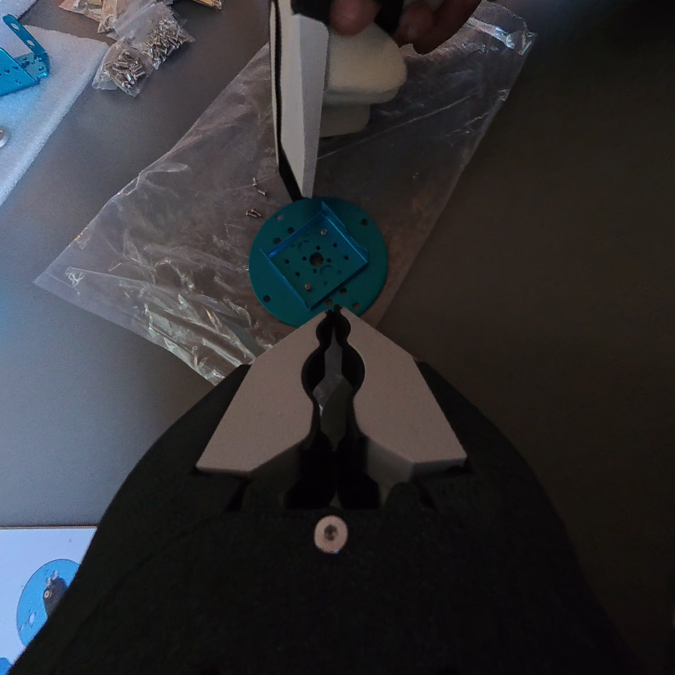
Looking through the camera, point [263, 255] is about 7 inches away.
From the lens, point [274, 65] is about 6 inches away.
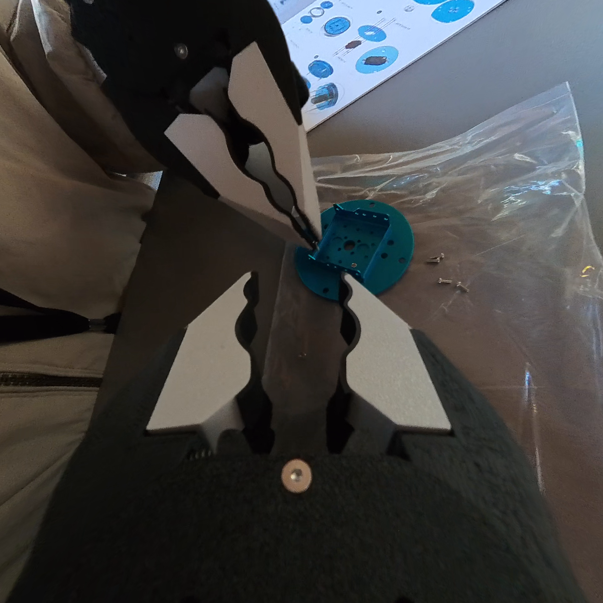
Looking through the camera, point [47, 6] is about 6 inches away.
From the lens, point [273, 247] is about 8 inches away.
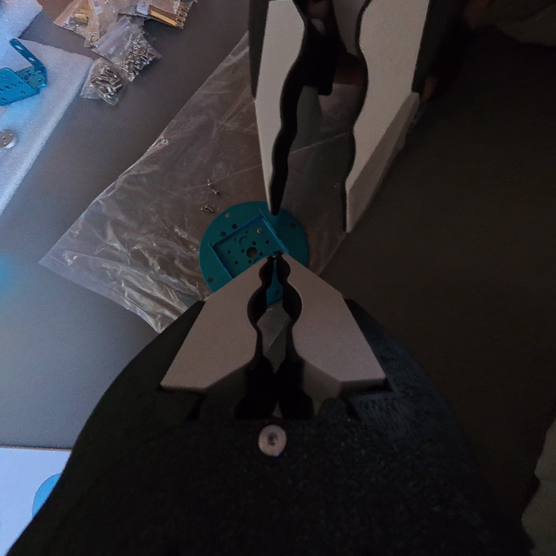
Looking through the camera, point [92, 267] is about 7 inches away.
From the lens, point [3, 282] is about 8 inches away.
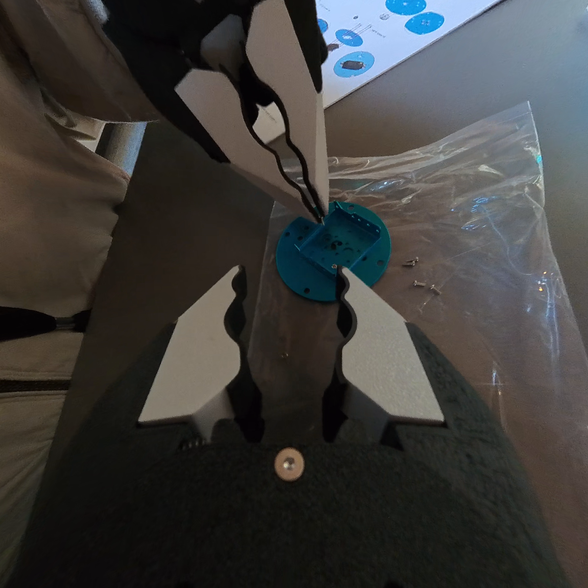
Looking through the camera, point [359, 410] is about 3 inches away.
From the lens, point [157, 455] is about 2 inches away.
